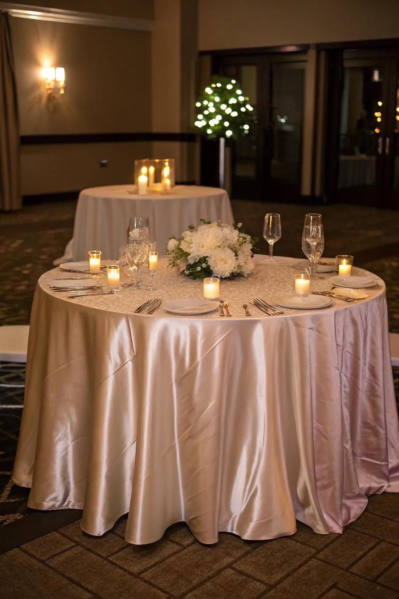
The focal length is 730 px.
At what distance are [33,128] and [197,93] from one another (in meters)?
3.09

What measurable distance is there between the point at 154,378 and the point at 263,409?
392 mm

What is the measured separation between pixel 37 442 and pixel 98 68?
10.6m

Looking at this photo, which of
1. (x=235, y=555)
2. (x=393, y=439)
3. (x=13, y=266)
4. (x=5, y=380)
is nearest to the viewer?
(x=235, y=555)

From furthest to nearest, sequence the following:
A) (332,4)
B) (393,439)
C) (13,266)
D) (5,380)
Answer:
1. (332,4)
2. (13,266)
3. (5,380)
4. (393,439)

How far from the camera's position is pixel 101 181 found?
42.3 ft

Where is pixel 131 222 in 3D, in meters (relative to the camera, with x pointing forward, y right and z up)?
(2.92, -0.27, 0.31)

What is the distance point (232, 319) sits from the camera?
244 centimetres

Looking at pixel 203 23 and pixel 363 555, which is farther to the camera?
pixel 203 23

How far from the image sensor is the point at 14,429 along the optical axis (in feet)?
11.5

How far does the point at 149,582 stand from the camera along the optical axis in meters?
2.32

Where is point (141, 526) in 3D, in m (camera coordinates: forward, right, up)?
(2.48, -0.20, -0.77)

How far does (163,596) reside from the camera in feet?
7.36

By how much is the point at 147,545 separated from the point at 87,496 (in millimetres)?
272

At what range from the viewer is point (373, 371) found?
9.11ft

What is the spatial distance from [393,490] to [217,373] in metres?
1.02

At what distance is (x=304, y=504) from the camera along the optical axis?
2.64m

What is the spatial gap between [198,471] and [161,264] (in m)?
1.18

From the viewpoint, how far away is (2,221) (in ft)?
33.3

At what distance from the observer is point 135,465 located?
248 cm

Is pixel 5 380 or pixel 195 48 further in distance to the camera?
pixel 195 48

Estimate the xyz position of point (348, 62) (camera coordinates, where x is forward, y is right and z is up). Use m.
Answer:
(11.48, 2.35, 3.72)

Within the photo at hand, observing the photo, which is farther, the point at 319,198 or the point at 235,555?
the point at 319,198
